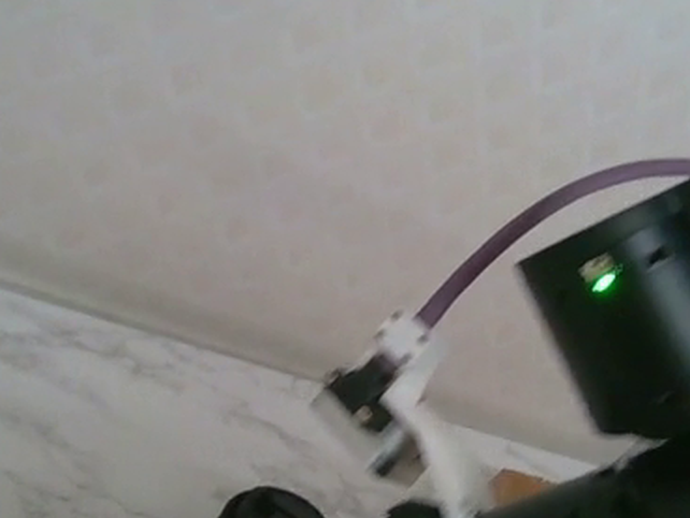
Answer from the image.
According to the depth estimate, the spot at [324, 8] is five hundred forty-six millimetres from the camera.
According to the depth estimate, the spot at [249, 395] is six hundred seventy-one millimetres from the camera.
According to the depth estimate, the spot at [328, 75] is five hundred seventy-seven millimetres from the camera.
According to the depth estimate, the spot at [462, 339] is seven hundred eighty-one millimetres from the camera.
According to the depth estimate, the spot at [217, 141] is five hundred ninety-five millimetres from the camera.
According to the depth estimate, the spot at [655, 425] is two hundred millimetres from the camera.
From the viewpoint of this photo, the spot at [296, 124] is five hundred ninety-eight millimetres away.
